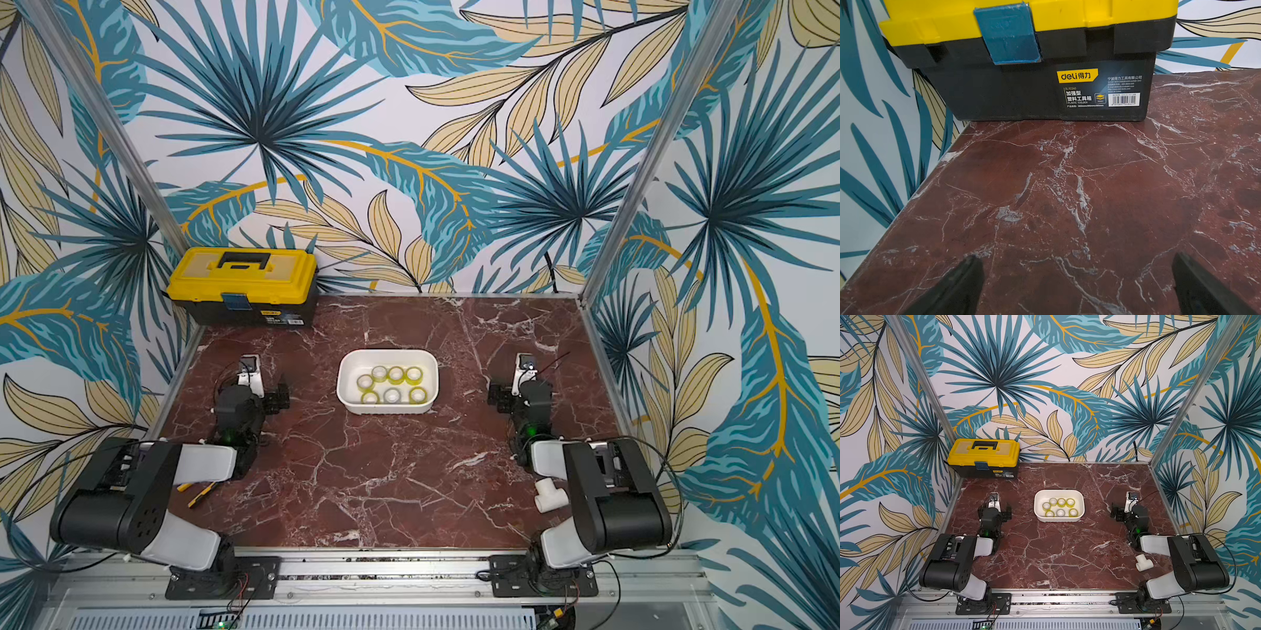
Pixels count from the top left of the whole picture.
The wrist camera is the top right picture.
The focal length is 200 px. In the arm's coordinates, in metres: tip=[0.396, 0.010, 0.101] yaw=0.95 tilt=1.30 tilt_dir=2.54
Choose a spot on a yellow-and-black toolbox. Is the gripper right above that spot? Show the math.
Yellow-and-black toolbox: at (1039, 65)
Going straight down, the gripper lands at: (1088, 308)
Offset right in the picture ≈ -0.046 m
Offset up in the picture ≈ 0.221 m
Picture right, in the arm's axes = (cos(yaw), sin(yaw)) = (cos(0.95), sin(0.95)) = (0.582, 0.813)
Picture up, in the arm's axes = (-sin(yaw), cos(yaw)) = (-0.813, 0.582)
Move = offset right * picture right + offset up * picture up = -0.046 * (0.582, 0.813) + 0.221 * (-0.813, 0.582) = (-0.206, 0.091) m
Goal = tip + move = (0.396, 0.010) + (-0.206, 0.091) = (0.190, 0.101) m
Length of the move = sqrt((-0.206)^2 + 0.091^2) = 0.225 m
Lined up (within 0.02 m)? 0.225 >= 0.02, so no
